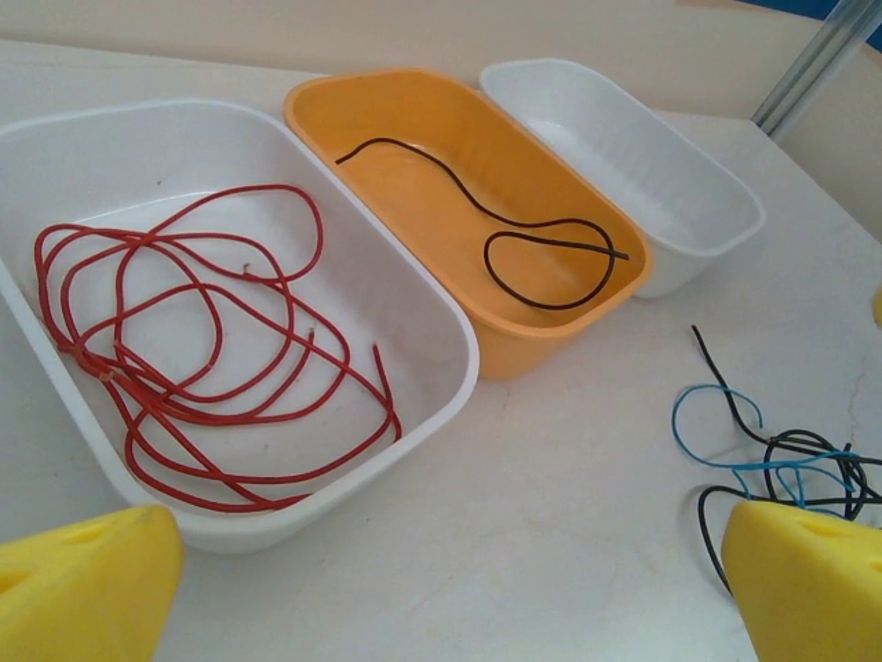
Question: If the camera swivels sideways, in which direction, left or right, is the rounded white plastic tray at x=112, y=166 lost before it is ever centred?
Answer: right

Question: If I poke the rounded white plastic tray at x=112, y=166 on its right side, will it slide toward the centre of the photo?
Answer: no

